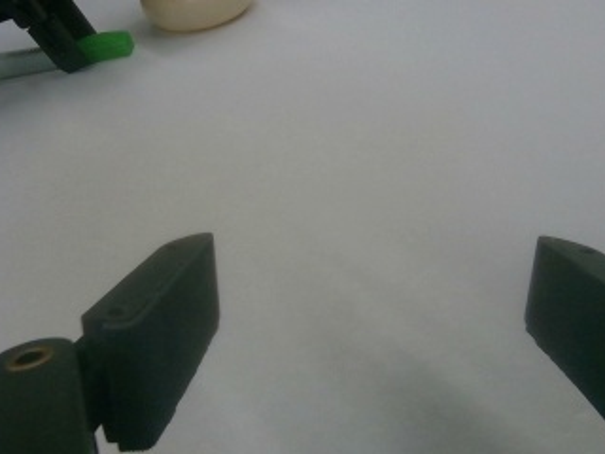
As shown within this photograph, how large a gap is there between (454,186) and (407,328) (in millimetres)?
81

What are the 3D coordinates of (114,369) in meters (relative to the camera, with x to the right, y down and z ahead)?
(-0.028, 0.022, 0.064)

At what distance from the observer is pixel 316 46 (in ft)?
1.023

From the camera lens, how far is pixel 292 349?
0.524 ft

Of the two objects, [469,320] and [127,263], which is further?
[127,263]

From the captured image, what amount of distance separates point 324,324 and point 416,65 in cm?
19.9

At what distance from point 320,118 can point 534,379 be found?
7.13 inches

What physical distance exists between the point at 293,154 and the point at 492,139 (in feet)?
0.361

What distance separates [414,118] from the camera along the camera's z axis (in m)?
0.239

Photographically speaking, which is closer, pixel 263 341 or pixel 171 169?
pixel 263 341

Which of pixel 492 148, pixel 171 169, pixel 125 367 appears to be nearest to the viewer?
pixel 125 367

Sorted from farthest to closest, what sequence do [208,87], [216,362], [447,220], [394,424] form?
[208,87] → [447,220] → [216,362] → [394,424]

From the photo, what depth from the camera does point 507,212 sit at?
0.184 meters

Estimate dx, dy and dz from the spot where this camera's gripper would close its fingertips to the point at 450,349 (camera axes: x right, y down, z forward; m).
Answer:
(0.038, 0.039, 0.037)

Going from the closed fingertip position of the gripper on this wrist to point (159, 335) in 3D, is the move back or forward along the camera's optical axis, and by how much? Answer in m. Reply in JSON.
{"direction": "back", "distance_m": 0.041}

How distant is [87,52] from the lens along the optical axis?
0.349m

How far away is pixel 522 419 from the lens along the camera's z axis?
0.130 meters

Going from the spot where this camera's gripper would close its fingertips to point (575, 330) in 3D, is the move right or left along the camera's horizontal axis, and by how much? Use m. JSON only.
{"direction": "right", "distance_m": 0.038}

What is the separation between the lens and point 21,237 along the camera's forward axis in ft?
0.743

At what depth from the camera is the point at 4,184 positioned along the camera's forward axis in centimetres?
26.0

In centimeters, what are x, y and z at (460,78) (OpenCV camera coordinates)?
(10.2, -9.6, 25.8)

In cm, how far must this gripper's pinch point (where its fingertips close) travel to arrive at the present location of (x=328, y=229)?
8.4

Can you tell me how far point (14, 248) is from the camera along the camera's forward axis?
0.222m

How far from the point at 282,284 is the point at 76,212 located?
129 millimetres

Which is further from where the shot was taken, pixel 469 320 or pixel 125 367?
pixel 469 320

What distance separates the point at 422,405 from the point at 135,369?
0.106 meters

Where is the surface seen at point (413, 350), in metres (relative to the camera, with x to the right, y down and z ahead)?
(0.041, 0.046, 0.151)
